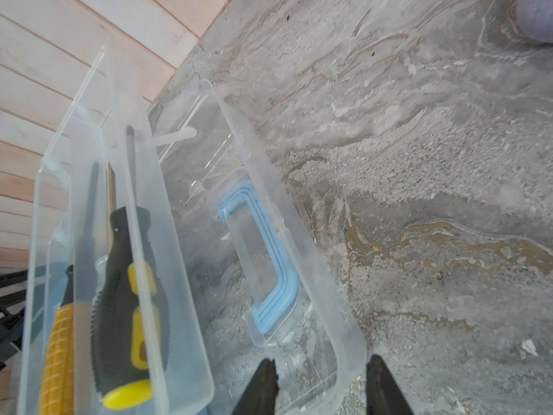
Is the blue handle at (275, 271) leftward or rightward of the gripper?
Left!
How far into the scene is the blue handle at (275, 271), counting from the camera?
Roughly 23.4 centimeters from the viewpoint.
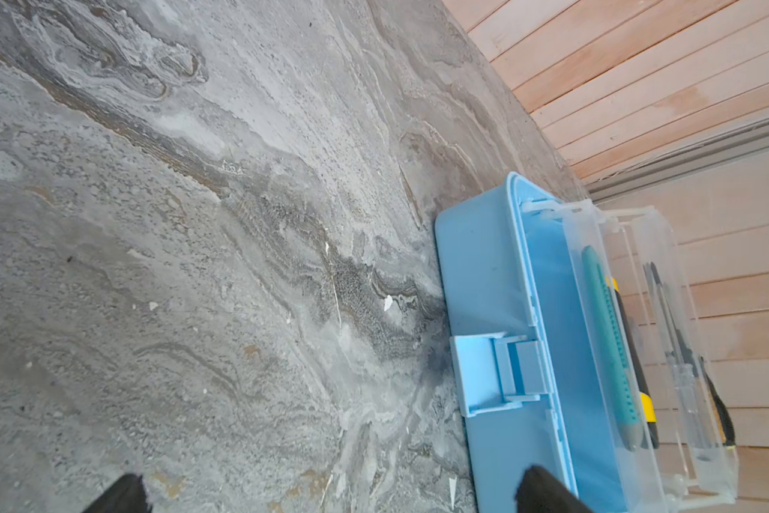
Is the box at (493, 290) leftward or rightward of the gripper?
Right!
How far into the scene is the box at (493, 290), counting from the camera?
Roughly 29.3 centimeters from the viewpoint.
